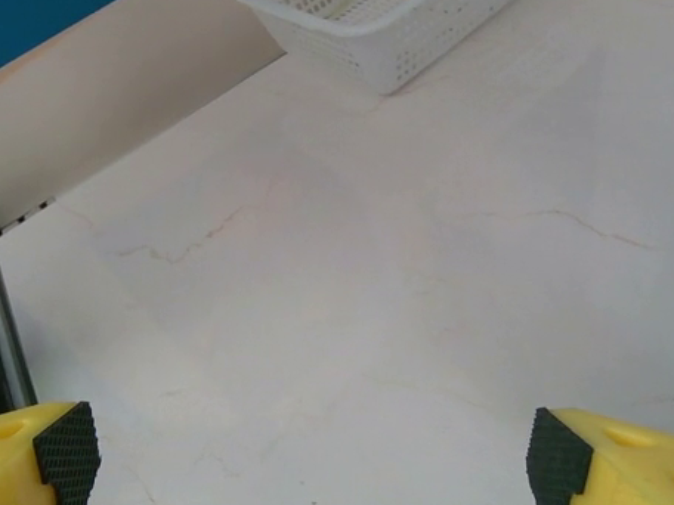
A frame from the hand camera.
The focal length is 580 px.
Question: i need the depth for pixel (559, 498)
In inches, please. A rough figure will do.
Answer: 3 inches.

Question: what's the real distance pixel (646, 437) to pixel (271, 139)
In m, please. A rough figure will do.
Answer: 0.54 meters.

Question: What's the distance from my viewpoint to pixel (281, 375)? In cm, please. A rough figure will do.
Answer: 42 centimeters.

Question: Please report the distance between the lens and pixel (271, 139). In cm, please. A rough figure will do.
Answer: 60 centimeters.

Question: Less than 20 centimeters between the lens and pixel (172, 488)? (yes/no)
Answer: No.

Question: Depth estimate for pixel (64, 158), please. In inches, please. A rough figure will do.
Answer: 27 inches.

